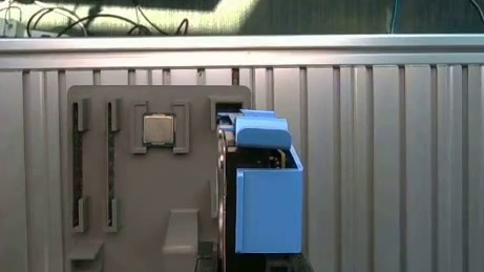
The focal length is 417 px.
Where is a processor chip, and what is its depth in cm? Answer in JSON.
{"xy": [159, 128], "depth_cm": 45.9}
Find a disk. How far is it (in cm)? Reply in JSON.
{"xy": [254, 203], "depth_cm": 11.6}
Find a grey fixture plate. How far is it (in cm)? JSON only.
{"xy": [118, 251], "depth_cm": 47.0}
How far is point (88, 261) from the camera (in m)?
0.45
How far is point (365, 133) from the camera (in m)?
0.49
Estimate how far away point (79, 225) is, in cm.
44.8
